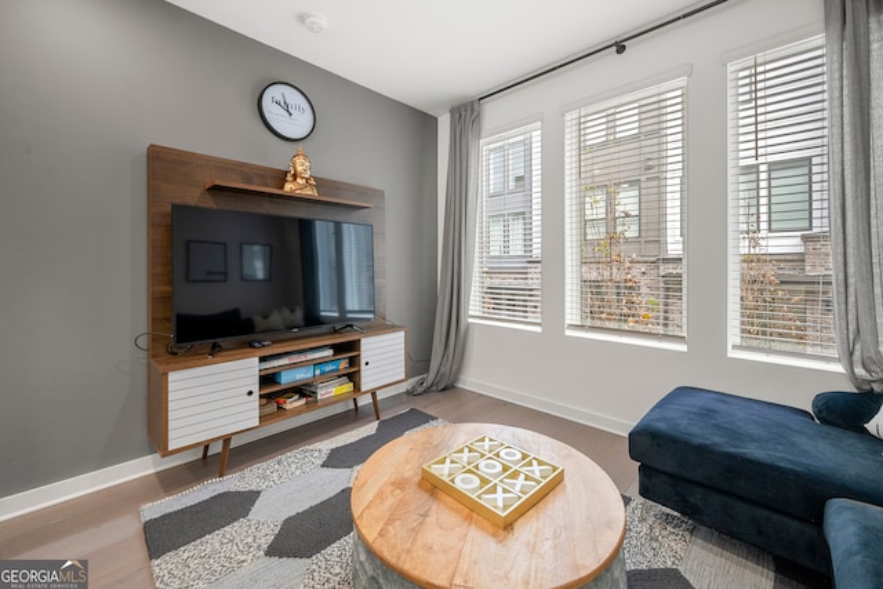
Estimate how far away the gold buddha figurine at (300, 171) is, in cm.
259.0
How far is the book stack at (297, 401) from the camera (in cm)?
237.3
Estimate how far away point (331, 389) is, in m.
2.537
